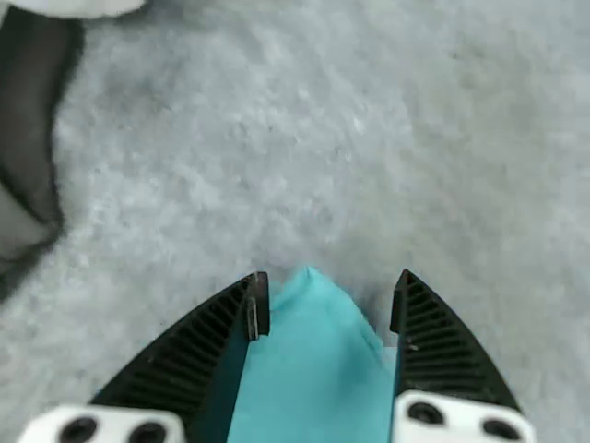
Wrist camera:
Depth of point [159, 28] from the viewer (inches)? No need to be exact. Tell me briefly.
From the lens, point [159, 28] is about 5in away.

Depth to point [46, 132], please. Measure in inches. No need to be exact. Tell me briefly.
The z-distance from the camera to point [46, 132] is 5in.

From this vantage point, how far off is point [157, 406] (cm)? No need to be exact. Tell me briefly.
Point [157, 406] lies at roughly 8cm from the camera.

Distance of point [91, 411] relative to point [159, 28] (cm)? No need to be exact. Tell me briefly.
In the real scene, point [159, 28] and point [91, 411] are separated by 10cm, point to point.

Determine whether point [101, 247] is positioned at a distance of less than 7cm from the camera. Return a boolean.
false

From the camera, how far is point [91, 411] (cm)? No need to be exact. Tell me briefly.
In camera coordinates, point [91, 411] has a depth of 7cm.

